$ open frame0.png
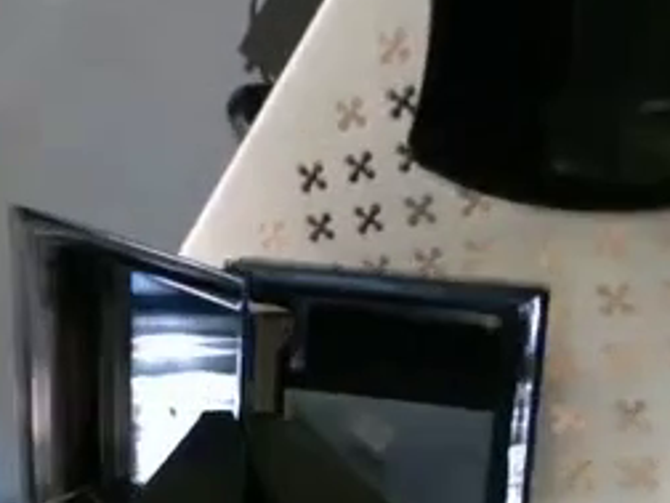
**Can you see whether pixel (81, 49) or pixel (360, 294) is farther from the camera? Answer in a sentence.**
Pixel (81, 49) sits farther back.

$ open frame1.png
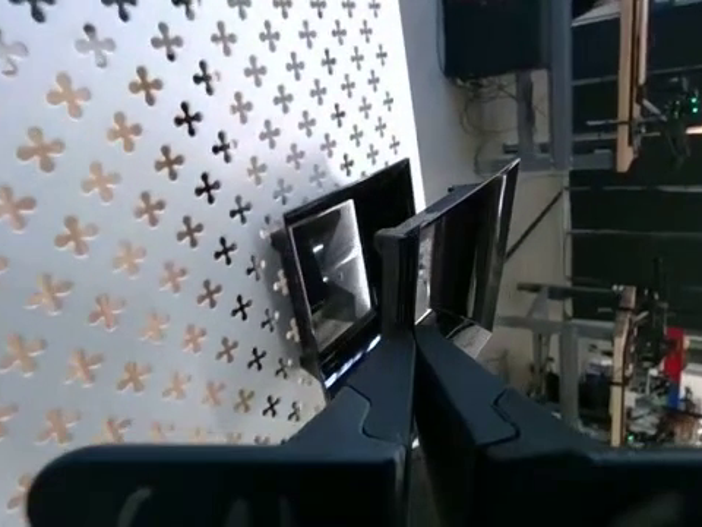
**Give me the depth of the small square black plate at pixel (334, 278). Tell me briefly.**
146mm from the camera.

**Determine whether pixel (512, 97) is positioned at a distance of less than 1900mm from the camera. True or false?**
False.

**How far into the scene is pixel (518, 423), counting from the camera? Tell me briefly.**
About 62mm.

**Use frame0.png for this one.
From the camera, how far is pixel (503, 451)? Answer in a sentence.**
It's roughly 167mm from the lens.

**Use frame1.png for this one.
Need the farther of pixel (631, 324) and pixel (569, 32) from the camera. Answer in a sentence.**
Pixel (631, 324) is more distant.

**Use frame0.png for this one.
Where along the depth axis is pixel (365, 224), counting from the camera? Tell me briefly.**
About 188mm.

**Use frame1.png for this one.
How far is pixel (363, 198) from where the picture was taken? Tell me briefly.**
Maybe 153mm.

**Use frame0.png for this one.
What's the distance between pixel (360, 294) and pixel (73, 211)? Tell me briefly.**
Roughly 1378mm.

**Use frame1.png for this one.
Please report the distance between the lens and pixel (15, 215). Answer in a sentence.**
The depth is 82mm.

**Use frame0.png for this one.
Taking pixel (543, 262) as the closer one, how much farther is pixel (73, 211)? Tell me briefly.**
Close to 1287mm.

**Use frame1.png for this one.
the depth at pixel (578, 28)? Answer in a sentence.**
Its depth is about 2420mm.

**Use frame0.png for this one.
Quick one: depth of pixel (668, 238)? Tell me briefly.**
About 168mm from the camera.

